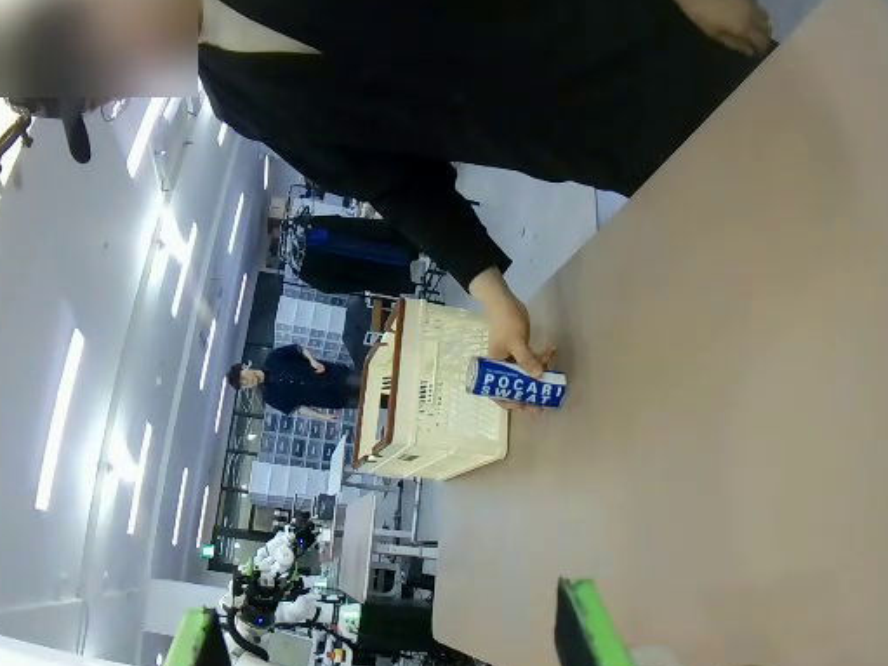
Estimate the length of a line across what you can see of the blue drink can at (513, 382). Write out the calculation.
Physical size ~ 14.0 cm
Opposite edges: (468, 374), (566, 392)
Apparent size = sqrt((566 - 468)**2 + (392 - 374)**2) = 100 px
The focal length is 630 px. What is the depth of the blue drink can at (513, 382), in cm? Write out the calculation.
Distance = focal length * physical size / apparent size = 630 * 14.0 / 100 = 88.2 cm
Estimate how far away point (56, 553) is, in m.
3.082
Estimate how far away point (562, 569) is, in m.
0.770
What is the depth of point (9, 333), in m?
2.459
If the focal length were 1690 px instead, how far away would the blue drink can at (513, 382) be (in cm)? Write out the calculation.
Distance = focal length * physical size / apparent size = 1690 * 14.0 / 100 = 236.6 cm
